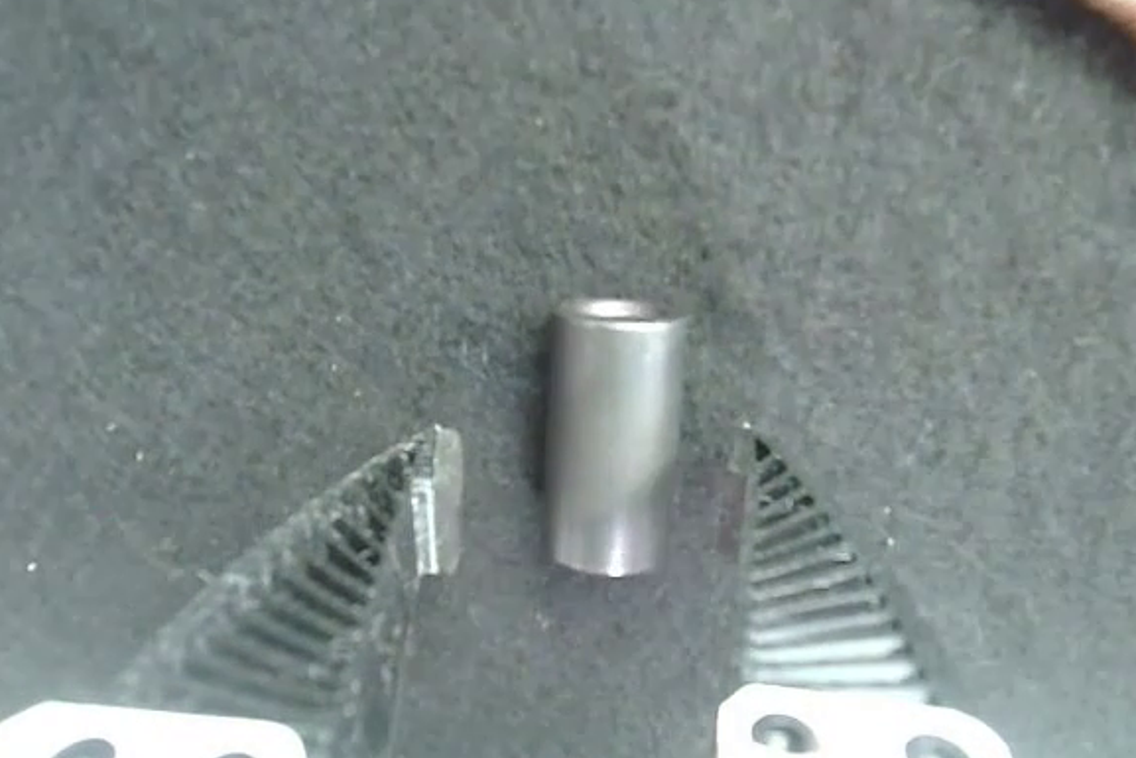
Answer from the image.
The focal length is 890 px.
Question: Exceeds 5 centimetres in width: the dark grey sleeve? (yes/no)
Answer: no

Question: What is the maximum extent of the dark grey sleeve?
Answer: approximately 4.1 centimetres

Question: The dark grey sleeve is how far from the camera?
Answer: approximately 12.8 centimetres

